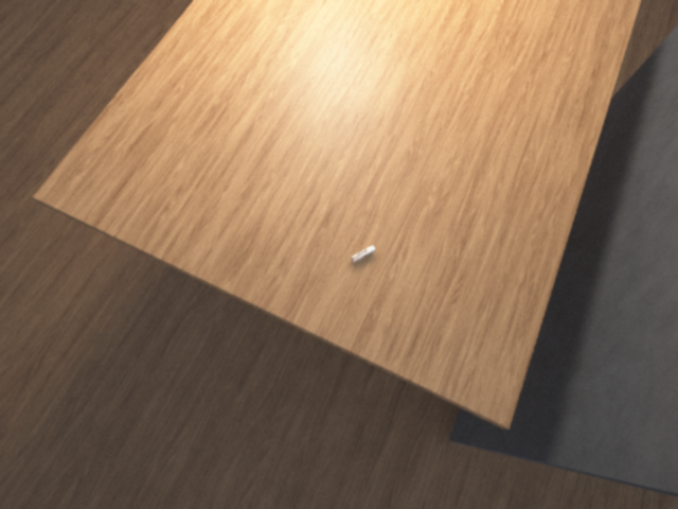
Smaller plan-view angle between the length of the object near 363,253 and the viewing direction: 56°
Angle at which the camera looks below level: 70°
